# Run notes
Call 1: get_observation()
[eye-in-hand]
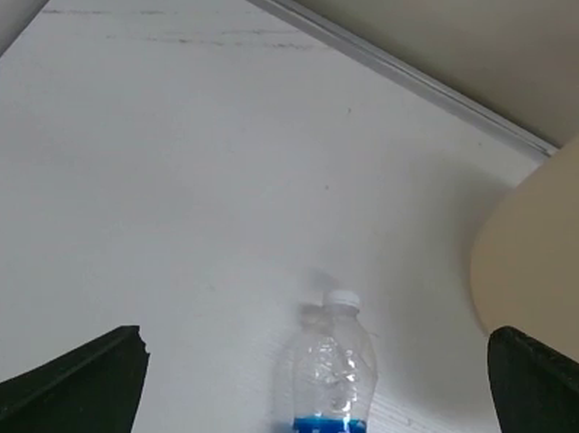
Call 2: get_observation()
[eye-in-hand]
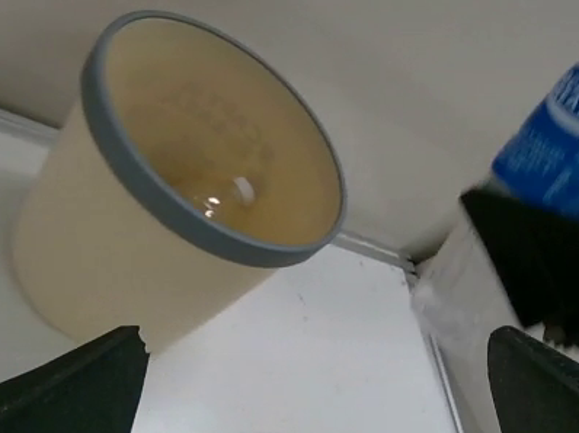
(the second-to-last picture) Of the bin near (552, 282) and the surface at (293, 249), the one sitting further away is the surface at (293, 249).
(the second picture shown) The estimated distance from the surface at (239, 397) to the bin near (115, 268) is 255 millimeters.
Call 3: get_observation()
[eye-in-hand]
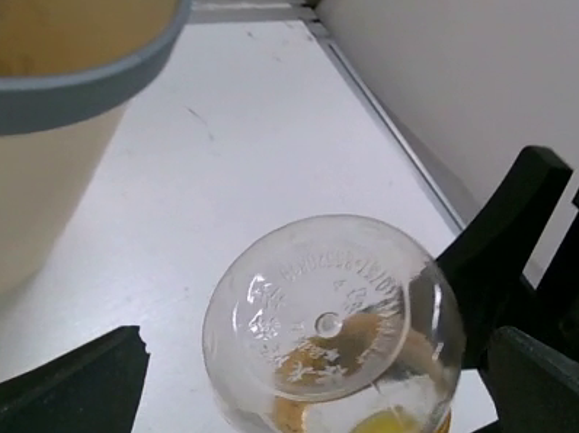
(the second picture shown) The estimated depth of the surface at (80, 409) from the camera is 114 millimeters.
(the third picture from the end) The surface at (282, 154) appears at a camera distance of 549 millimeters.
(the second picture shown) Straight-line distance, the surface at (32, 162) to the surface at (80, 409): 585 millimeters.
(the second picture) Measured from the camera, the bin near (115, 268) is 452 millimeters away.
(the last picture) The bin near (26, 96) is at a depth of 220 millimeters.
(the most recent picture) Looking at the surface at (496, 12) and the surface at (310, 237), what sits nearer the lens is the surface at (310, 237).
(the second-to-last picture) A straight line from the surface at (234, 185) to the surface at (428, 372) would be 478 millimeters long.
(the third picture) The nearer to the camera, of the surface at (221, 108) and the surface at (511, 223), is the surface at (511, 223).
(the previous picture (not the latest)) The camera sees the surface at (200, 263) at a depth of 423 millimeters.
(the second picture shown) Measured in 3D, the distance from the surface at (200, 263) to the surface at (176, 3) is 316 millimeters.
